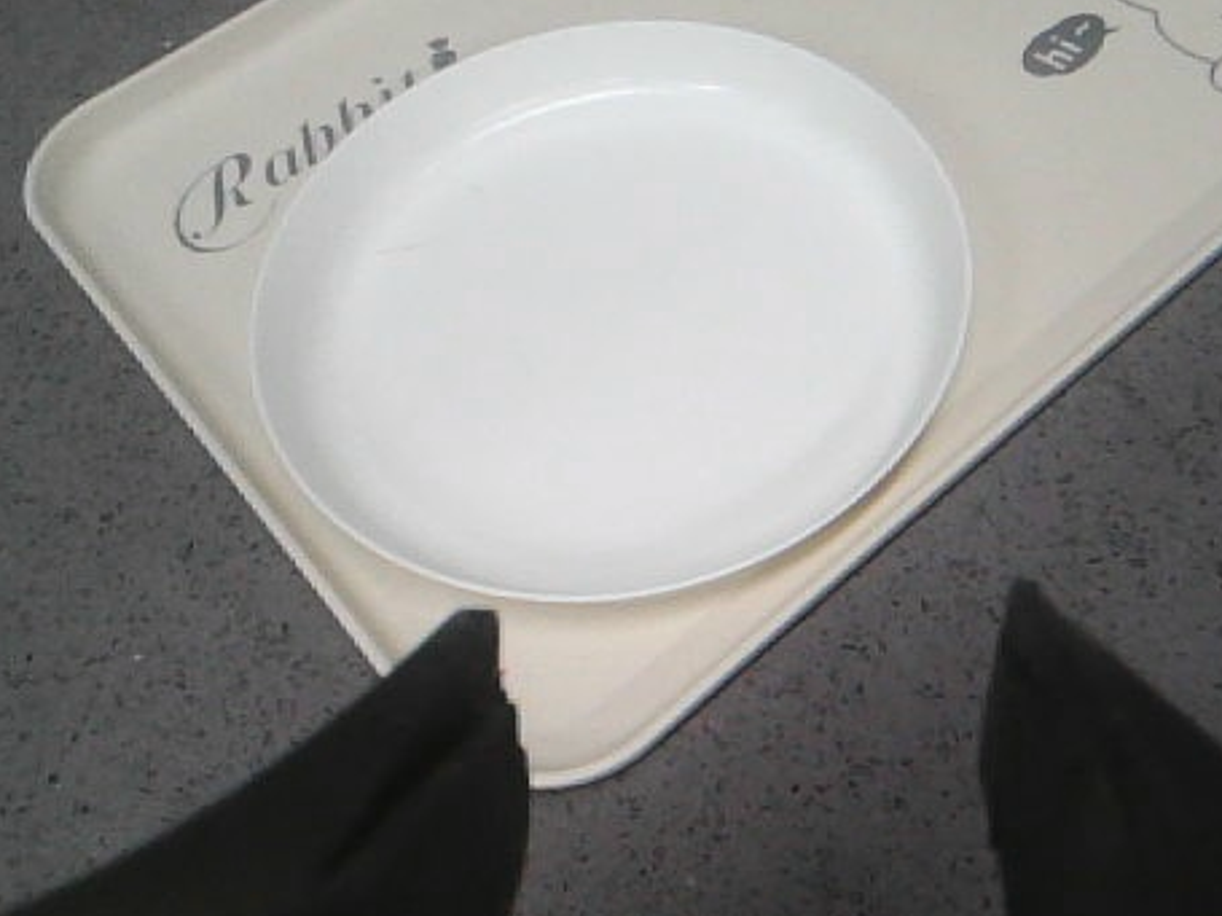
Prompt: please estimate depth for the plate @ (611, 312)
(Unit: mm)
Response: Maybe 353 millimetres.

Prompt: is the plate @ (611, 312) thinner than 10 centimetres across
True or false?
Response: false

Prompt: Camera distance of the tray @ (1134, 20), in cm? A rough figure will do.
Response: Around 40 centimetres.

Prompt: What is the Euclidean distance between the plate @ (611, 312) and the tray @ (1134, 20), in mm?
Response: About 185 millimetres.

